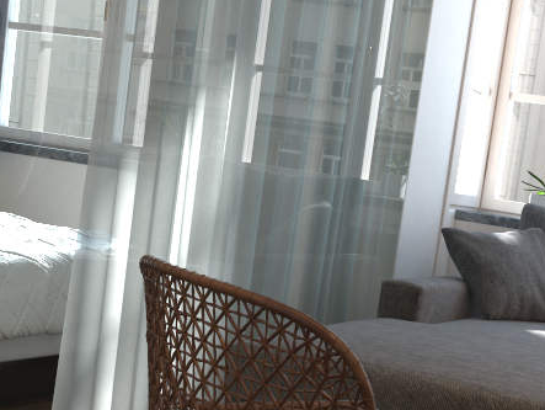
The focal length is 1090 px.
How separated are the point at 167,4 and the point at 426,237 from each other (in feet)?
6.90

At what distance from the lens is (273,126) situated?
3.36 meters

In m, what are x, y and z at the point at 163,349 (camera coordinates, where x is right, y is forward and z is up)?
(-0.16, 1.62, -0.21)

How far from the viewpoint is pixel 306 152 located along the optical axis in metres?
3.57

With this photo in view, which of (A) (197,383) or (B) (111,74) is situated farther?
(A) (197,383)

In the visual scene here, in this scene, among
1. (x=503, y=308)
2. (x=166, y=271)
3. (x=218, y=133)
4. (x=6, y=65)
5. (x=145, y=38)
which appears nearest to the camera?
(x=166, y=271)

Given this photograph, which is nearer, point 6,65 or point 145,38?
point 6,65

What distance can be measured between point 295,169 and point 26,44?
4.16 feet

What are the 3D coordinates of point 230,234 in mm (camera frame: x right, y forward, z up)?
(-120, 3224, -88)

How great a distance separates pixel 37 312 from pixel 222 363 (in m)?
0.86

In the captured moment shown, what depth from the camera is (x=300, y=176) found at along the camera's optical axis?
140 inches

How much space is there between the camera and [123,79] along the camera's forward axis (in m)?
2.71

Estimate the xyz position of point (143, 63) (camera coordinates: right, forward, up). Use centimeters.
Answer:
(-31, 277, 34)

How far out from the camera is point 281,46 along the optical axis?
334cm

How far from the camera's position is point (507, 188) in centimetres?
6382

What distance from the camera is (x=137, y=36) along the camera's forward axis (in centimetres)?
274

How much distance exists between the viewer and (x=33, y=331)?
253cm

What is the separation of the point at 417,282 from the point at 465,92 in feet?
4.34

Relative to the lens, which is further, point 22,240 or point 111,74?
point 111,74

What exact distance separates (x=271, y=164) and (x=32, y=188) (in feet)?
3.42

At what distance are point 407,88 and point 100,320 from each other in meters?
1.90

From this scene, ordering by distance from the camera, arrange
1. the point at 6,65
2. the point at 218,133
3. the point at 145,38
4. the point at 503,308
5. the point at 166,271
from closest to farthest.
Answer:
the point at 166,271 → the point at 6,65 → the point at 145,38 → the point at 218,133 → the point at 503,308

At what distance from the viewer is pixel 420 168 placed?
4.45 metres
